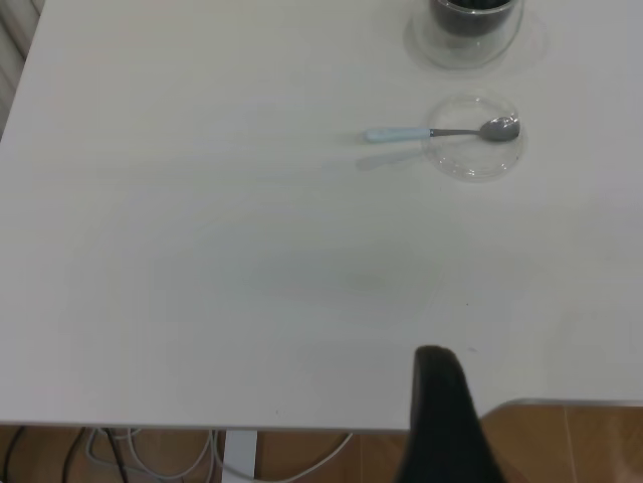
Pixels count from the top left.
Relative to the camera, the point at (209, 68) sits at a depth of 59.9 centimeters.
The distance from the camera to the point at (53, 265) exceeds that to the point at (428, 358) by 39.9 centimeters.
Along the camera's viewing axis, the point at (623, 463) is 113.9 centimeters out.
